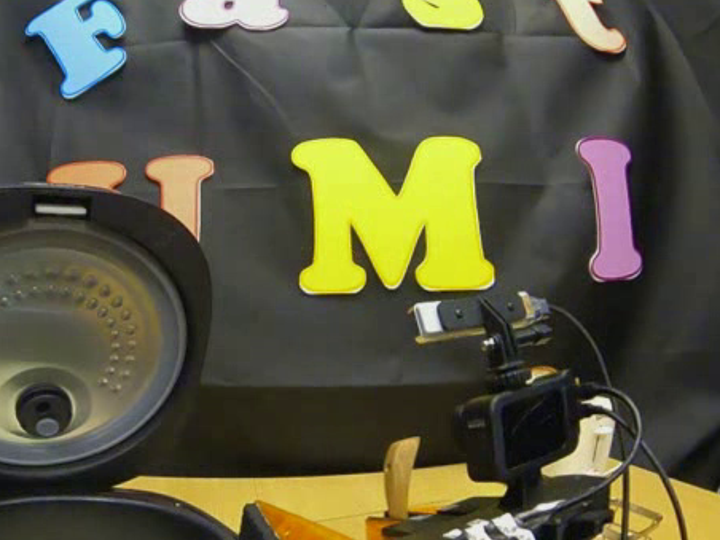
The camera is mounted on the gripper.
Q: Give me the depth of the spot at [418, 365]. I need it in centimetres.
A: Approximately 81.9 centimetres.
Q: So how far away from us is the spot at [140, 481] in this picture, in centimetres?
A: Its depth is about 68.5 centimetres.
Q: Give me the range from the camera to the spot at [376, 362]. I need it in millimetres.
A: The camera is 810 millimetres from the spot at [376, 362].
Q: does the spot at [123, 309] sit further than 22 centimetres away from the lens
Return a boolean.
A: true
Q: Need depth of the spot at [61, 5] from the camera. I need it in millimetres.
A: Roughly 854 millimetres from the viewpoint.
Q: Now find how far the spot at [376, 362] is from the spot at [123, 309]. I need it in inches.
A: ~22.3 inches
